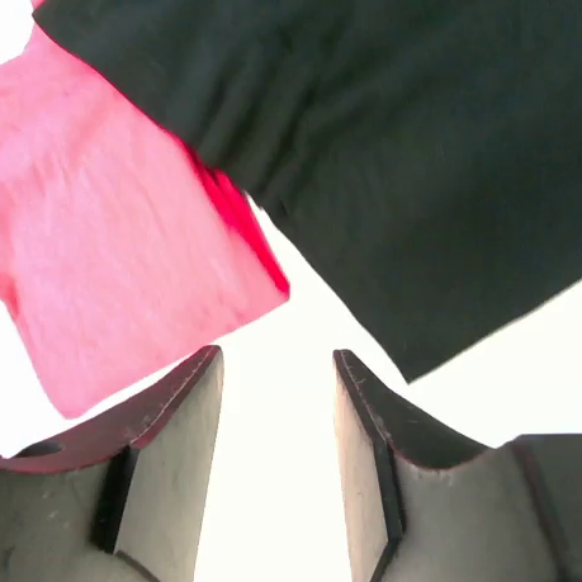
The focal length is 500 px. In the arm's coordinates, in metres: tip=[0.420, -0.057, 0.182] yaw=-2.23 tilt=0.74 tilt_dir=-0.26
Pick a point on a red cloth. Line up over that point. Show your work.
Red cloth: at (124, 256)
Spot straight below the gripper: (375, 275)
Error right in the picture ≈ -0.161 m
Error up in the picture ≈ 0.007 m
Picture right, in the arm's axes = (cos(yaw), sin(yaw)) = (cos(-2.23), sin(-2.23)) = (-0.612, -0.790)
Picture up, in the arm's axes = (-sin(yaw), cos(yaw)) = (0.790, -0.612)
Move = error right × picture right + error up × picture up = -0.161 × (-0.612, -0.790) + 0.007 × (0.790, -0.612) = (0.104, 0.123) m
New position = tip + move = (0.420, -0.057) + (0.104, 0.123) = (0.524, 0.066) m
Length of the move = √(0.104² + 0.123²) = 0.161 m
Lined up to begin with (within 0.02 m)? 0.161 ≥ 0.02, so no
